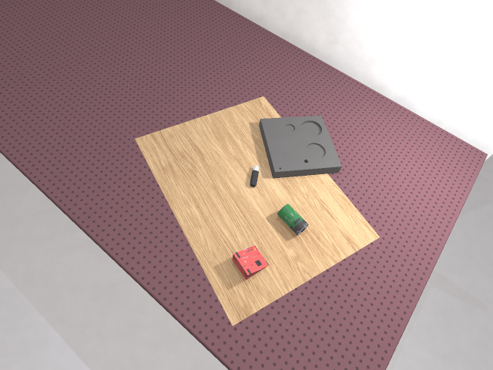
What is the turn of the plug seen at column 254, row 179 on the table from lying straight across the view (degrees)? About 81 degrees
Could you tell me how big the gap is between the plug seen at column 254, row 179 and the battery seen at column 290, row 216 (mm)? About 83 mm
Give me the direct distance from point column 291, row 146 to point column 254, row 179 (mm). About 131 mm
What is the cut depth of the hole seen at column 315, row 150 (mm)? About 4 mm
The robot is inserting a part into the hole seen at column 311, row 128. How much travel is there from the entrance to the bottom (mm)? About 7 mm
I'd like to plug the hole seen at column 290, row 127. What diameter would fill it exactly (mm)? About 26 mm
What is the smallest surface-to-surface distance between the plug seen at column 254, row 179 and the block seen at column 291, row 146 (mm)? About 29 mm
